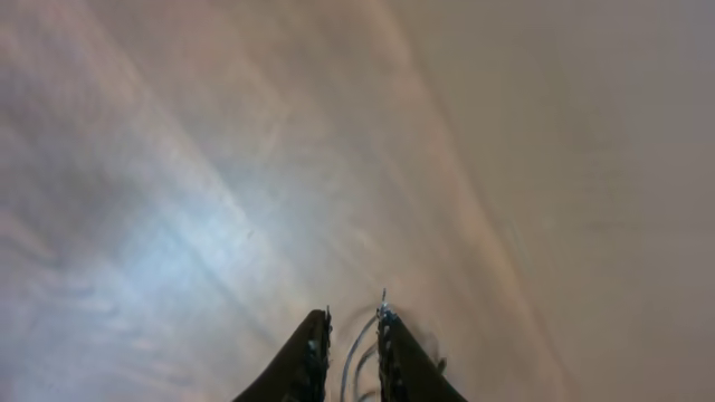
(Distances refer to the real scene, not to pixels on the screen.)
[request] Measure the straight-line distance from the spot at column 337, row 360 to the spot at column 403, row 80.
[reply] roughly 43.6 centimetres
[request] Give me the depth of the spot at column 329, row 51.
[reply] roughly 50.2 centimetres
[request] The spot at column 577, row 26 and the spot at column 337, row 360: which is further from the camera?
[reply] the spot at column 337, row 360
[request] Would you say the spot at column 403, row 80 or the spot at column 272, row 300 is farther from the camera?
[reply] the spot at column 403, row 80
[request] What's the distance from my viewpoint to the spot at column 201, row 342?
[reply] roughly 40.4 centimetres
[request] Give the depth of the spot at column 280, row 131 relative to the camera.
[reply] roughly 46.0 centimetres
